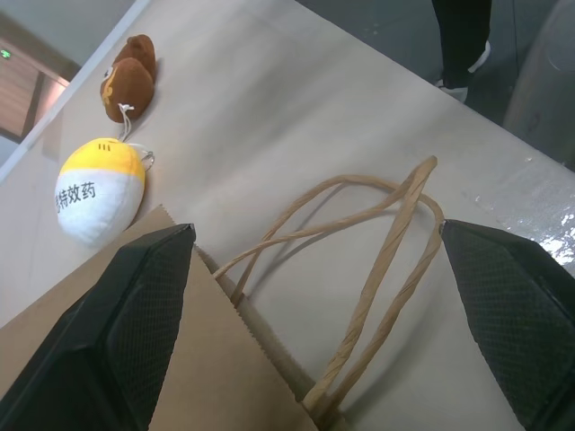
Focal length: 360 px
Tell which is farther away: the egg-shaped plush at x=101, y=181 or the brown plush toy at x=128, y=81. brown plush toy
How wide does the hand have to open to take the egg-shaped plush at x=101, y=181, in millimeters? 62
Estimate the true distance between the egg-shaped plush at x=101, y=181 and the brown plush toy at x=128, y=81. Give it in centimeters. 14.0
